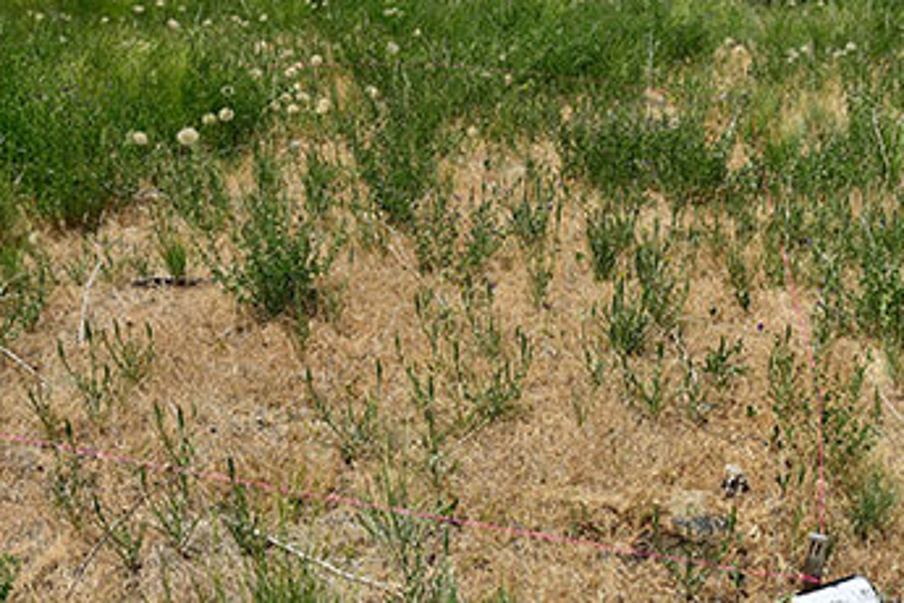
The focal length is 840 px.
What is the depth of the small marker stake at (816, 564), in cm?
203.1
